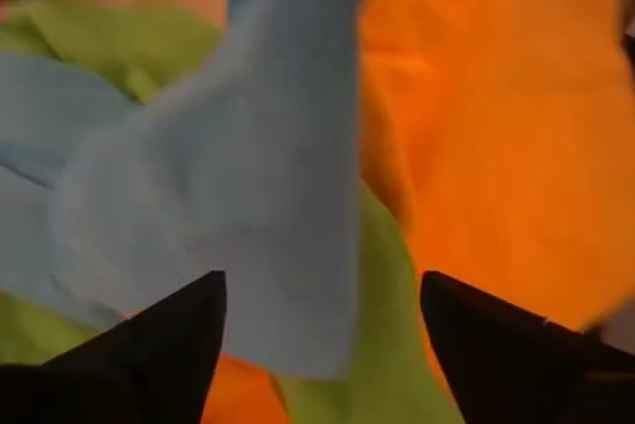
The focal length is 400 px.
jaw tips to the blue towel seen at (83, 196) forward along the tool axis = 2.4 in.
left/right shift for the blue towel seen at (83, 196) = 3.9 in to the left.
